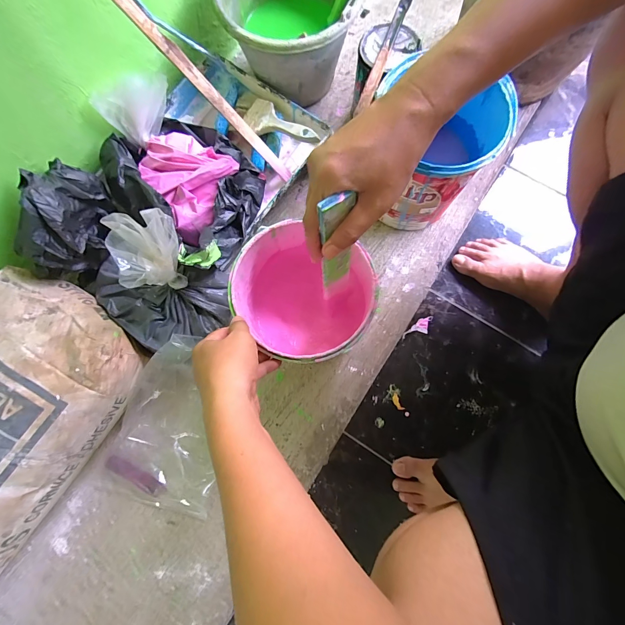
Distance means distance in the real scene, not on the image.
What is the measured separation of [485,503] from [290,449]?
32.1 cm

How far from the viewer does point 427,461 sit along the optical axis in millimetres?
504

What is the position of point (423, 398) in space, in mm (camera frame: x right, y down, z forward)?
(192, 150, 533)

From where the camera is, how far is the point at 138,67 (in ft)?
1.64

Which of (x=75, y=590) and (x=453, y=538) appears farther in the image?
(x=75, y=590)

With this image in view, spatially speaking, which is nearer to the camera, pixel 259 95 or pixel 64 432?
pixel 64 432

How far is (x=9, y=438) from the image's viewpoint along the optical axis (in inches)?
15.67

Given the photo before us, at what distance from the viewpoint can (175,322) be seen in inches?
18.87

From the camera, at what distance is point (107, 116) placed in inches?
19.40

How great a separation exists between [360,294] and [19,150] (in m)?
0.53

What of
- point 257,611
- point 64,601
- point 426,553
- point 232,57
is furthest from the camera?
point 232,57

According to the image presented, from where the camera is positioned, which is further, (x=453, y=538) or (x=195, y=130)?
(x=195, y=130)

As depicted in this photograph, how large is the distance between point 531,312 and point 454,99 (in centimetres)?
46.0

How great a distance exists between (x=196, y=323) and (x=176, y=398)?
0.491ft

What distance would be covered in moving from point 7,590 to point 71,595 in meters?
0.10

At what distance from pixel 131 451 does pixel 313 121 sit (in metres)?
0.66

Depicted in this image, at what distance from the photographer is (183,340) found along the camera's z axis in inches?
17.61

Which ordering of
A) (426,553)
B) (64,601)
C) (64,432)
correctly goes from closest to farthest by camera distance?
(426,553)
(64,432)
(64,601)

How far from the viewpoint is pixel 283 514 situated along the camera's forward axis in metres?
0.18

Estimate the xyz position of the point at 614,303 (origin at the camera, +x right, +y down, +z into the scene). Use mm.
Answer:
(296, -9, 301)

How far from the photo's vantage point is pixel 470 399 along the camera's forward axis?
0.53 metres

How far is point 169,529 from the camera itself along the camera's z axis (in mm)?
510

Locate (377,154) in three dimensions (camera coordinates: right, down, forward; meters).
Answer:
(0.047, -0.115, 0.225)
